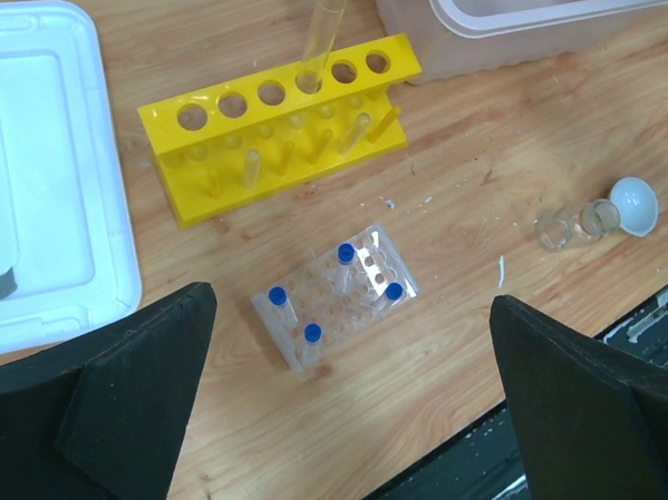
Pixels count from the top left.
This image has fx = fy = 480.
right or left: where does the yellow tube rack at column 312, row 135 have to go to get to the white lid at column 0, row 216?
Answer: Left.
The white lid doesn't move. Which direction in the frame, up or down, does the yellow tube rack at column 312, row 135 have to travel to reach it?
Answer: Down.
